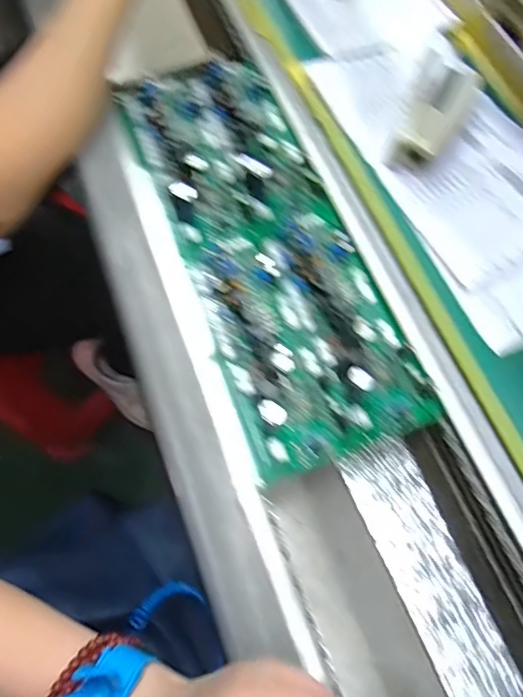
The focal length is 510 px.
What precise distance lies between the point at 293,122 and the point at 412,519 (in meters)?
0.343

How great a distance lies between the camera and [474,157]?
0.408m

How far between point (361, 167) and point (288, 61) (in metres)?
0.138

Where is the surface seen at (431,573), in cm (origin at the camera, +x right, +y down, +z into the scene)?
(13.2, 17.4, 39.5)

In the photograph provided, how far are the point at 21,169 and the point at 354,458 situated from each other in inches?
13.46

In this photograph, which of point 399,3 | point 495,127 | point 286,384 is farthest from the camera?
point 399,3

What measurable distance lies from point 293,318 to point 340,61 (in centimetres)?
25.0

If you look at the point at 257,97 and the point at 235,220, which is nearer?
the point at 235,220

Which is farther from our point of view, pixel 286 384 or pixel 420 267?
pixel 420 267

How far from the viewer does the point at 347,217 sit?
39.5cm

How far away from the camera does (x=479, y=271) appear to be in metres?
0.371

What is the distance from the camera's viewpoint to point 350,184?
15.95 inches

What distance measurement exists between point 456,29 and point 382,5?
0.238 ft

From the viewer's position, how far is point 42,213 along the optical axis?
59.9 centimetres

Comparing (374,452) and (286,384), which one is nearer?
(286,384)

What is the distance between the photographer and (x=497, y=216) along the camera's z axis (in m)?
0.391

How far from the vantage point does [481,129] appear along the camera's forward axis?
414 millimetres

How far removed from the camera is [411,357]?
0.355 meters

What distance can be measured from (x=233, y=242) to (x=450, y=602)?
319 millimetres

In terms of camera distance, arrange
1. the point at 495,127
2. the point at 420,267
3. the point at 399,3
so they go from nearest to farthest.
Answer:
the point at 420,267 < the point at 495,127 < the point at 399,3

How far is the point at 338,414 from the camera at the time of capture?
0.332 metres

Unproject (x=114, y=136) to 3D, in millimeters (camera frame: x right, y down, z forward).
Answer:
(-121, -175, 420)

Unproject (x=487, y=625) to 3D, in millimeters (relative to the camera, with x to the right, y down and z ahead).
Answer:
(168, 206, 381)
